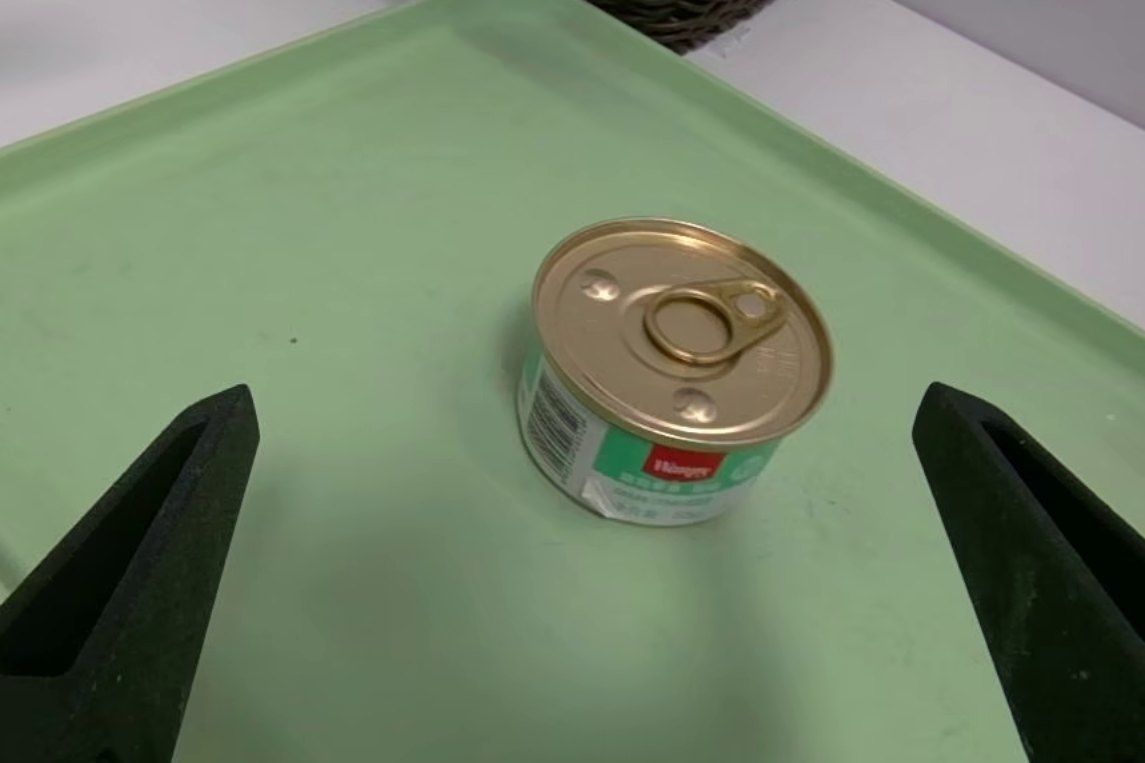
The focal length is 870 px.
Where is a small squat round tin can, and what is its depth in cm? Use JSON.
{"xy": [681, 359], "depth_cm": 18.0}
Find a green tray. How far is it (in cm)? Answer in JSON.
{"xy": [545, 706], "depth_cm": 16.7}
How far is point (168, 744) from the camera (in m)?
0.087
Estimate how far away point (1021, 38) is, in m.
0.369
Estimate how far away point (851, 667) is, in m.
0.181
